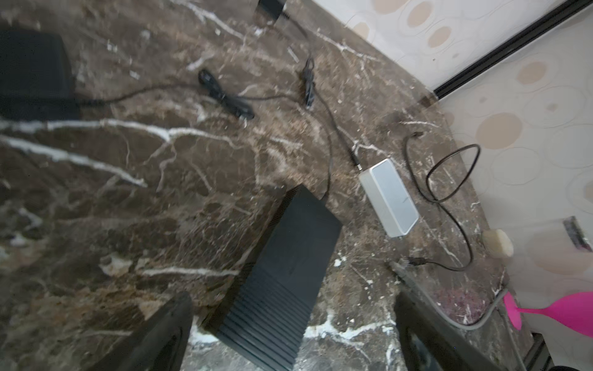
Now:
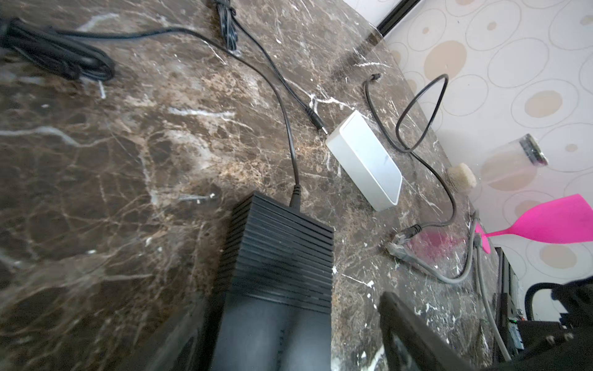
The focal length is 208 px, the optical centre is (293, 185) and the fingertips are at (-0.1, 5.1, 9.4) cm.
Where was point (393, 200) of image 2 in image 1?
[403, 231]
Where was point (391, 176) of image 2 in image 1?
[406, 213]
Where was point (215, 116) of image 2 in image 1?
[292, 144]
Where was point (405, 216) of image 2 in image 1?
[417, 251]
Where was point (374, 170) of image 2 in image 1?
[392, 204]
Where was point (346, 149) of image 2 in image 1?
[372, 184]
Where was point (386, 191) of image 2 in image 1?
[399, 222]
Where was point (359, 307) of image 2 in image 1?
[357, 291]
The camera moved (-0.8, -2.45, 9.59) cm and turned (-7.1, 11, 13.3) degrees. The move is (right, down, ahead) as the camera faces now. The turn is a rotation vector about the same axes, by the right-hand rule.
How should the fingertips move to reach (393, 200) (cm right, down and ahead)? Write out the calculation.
In image 1: (403, 231)
Lens distortion: small
With the camera's turn undone = (403, 231) rotated by (7.1, -11, -13.3) degrees = (359, 183)
Shift in x = 359 - 393 = -34 px
Pixels from centre = 359 - 293 = 66 px
Depth = (focal length * move right - pixels from centre * move ahead) / shift = (208 * (-0.8) - 66 * 9.59) / (-34) = (-166.4 - 632.94) / (-34) = -799.34 / (-34) = 23.5 cm
Right of the camera = (x - centre x) * depth / focal length = (393 - 293) * 23.5 / 208 = 11.3 cm
Down from the camera = (y - centre y) * depth / focal length = (200 - 185) * 23.5 / 208 = 1.7 cm
Offset = (right, down, depth) - fingertips = (11.3, 1.7, 23.5) - (-0.1, 5.1, 9.4) = (11.4, -3.4, 14.1) cm
Would the fingertips close on that exact spot? no
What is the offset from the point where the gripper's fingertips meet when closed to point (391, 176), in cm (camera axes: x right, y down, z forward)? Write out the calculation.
In image 1: (406, 213)
Lens distortion: small
With the camera's turn undone = (406, 213) rotated by (7.1, -11, -13.3) degrees = (359, 166)
Shift in x = 359 - 391 = -32 px
Pixels from centre = 359 - 293 = 66 px
Depth = (focal length * move right - pixels from centre * move ahead) / shift = (208 * (-0.8) - 66 * 9.59) / (-32) = (-166.4 - 632.94) / (-32) = -799.34 / (-32) = 25.0 cm
Right of the camera = (x - centre x) * depth / focal length = (391 - 293) * 25.0 / 208 = 11.8 cm
Down from the camera = (y - centre y) * depth / focal length = (176 - 185) * 25.0 / 208 = -1.1 cm
Offset = (right, down, depth) - fingertips = (11.8, -1.1, 25.0) - (-0.1, 5.1, 9.4) = (11.9, -6.2, 15.6) cm
Would the fingertips close on that exact spot? no
